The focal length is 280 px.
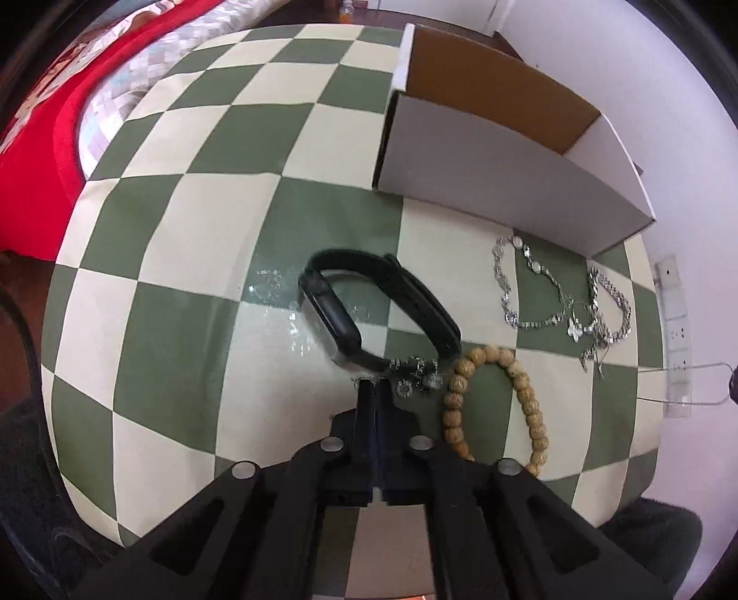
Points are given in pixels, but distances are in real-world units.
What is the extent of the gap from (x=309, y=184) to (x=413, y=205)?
6.4 centimetres

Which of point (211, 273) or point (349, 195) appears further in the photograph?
point (349, 195)

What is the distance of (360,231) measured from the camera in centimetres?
15.2

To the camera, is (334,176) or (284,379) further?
(334,176)

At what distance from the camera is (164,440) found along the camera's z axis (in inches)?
4.39

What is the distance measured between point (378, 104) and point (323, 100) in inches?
1.73

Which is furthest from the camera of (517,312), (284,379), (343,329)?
(517,312)

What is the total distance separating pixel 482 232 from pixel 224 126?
204 millimetres

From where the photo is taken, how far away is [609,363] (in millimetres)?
156

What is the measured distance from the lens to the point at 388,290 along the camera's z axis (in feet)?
0.460

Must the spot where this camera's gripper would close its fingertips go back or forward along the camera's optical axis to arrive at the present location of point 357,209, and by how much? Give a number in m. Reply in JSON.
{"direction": "forward", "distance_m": 0.024}

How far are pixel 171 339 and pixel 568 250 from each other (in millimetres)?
268

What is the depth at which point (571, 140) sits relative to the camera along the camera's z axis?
0.178m

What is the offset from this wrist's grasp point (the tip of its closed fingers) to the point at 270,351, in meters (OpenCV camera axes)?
(-0.048, -0.016, 0.001)

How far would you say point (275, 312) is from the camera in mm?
136

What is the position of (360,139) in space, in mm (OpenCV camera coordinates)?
(-7, -119, 169)

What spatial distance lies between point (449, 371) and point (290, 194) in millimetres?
134

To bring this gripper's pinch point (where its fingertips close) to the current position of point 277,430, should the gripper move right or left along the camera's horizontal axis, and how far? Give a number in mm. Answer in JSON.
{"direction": "left", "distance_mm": 44}

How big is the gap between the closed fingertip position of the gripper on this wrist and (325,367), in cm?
2.3

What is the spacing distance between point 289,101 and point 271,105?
0.015 meters

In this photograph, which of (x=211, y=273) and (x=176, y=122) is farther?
(x=176, y=122)

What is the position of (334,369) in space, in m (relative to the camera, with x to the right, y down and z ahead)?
(-0.017, 0.027, 0.133)

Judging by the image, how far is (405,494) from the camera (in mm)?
65

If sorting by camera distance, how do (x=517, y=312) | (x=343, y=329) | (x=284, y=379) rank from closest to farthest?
(x=343, y=329), (x=284, y=379), (x=517, y=312)

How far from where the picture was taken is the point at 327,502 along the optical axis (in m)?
0.065

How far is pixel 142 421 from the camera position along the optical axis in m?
0.112

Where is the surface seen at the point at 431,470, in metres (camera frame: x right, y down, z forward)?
(0.017, 0.043, 0.067)
